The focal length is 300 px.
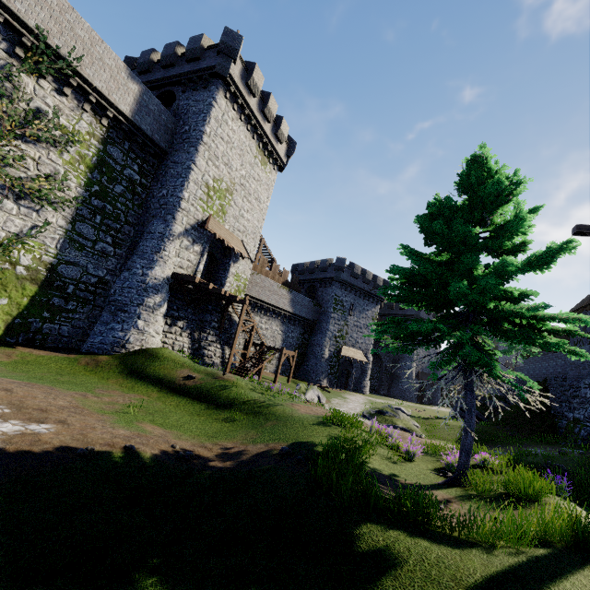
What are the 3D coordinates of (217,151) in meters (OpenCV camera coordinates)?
(-5.57, -10.24, 21.08)

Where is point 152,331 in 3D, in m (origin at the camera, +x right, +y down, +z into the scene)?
(-8.39, 2.14, 17.38)

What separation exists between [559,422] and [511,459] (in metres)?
12.9

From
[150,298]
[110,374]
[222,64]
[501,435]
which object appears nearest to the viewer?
[110,374]

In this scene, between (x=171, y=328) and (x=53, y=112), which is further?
(x=171, y=328)

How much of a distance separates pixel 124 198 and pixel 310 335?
27.3 m

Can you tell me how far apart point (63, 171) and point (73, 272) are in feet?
17.3

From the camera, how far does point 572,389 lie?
18.8 meters

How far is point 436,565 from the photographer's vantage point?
3.69 metres

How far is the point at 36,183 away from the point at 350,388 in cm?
3811

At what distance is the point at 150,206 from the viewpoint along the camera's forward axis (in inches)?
768

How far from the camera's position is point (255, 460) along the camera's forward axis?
7379 mm

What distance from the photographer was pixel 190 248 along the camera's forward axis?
20.0m

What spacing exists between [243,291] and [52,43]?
60.3 feet

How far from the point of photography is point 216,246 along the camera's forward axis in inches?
926

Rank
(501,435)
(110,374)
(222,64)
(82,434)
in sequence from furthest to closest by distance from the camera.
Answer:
(222,64) → (501,435) → (110,374) → (82,434)

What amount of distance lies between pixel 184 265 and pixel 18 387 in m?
11.8

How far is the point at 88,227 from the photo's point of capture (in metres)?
16.8

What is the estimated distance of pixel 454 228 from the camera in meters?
8.41

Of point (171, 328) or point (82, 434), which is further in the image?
point (171, 328)

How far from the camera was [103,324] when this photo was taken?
1672cm

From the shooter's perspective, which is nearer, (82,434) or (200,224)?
(82,434)

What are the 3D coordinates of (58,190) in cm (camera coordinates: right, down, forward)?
(-1202, -532, 1500)
